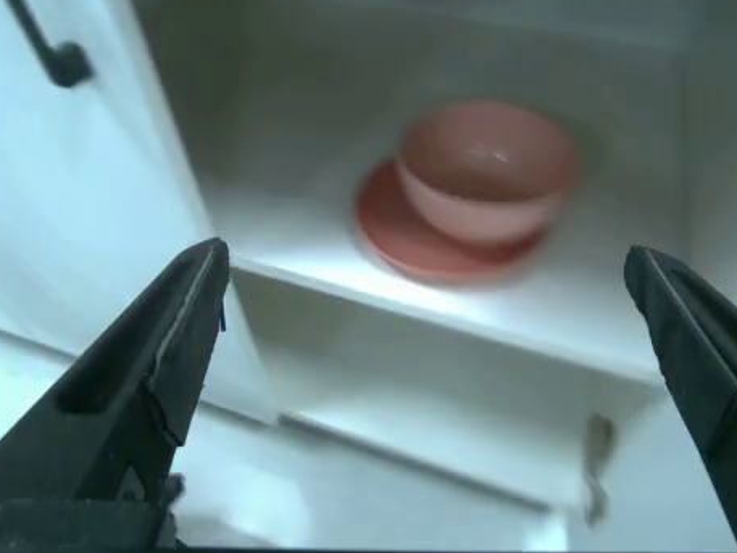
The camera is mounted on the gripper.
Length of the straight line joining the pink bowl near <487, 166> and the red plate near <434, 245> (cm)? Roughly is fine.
10 cm.
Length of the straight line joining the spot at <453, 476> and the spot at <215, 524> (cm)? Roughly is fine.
33 cm.
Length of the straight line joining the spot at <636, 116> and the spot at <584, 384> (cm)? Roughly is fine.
34 cm.
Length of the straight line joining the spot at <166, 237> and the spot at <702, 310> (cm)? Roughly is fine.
40 cm.
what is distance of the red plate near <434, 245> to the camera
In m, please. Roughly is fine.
0.44 m.
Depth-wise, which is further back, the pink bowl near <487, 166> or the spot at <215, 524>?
The spot at <215, 524>.
